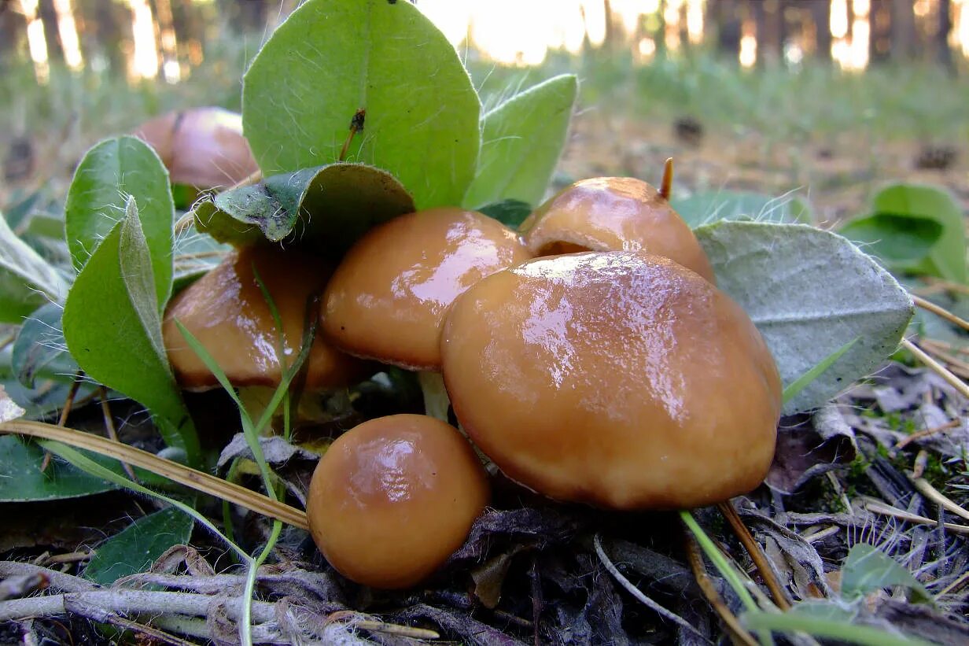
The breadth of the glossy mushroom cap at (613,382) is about 51 mm.
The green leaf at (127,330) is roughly 16 mm across.
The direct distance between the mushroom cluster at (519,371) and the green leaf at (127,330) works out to 72 mm.
